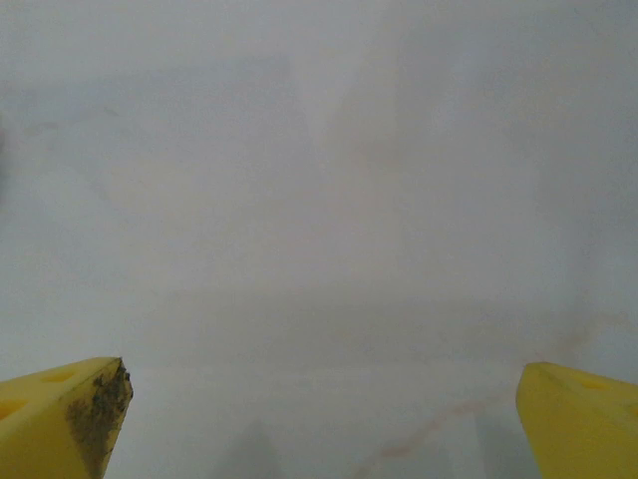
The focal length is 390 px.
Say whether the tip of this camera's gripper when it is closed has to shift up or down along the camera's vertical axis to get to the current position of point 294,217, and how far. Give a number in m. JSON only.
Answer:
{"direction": "up", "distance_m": 0.044}

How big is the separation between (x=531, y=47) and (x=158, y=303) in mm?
224

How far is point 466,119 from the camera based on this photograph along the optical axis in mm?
186

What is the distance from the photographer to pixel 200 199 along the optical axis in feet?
0.617

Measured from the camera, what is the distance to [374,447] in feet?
0.397

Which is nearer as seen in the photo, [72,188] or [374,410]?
[374,410]

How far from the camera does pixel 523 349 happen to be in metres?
0.128

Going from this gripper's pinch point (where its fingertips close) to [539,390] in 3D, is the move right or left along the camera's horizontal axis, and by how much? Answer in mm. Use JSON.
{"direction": "right", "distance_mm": 48}

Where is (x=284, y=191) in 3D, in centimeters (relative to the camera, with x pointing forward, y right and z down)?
(18.2, -1.5, -2.2)

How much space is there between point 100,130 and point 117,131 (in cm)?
1.3

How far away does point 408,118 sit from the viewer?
0.193 metres

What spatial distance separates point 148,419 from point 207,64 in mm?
207

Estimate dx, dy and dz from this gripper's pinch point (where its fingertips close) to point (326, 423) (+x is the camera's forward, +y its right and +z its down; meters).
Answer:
(0.033, 0.002, 0.026)

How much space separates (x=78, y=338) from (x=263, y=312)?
79 millimetres

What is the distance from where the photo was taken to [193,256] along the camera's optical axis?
171 millimetres

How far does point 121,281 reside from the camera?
171 millimetres

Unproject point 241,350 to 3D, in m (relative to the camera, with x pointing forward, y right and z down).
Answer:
(0.145, -0.028, 0.041)

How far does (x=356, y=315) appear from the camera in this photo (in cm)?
14.5

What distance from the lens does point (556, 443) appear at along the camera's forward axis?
3.16 inches

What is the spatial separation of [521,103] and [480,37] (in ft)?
0.187

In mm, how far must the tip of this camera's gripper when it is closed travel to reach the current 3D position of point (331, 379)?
43

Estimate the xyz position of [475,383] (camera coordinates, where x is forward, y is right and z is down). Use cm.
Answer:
(12.6, 5.1, 4.6)

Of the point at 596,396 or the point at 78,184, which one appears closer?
the point at 596,396

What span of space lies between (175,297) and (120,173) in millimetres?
89

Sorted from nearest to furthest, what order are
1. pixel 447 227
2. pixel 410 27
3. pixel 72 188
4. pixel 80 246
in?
1. pixel 447 227
2. pixel 80 246
3. pixel 72 188
4. pixel 410 27

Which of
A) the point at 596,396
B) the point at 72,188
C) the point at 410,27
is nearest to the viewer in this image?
the point at 596,396
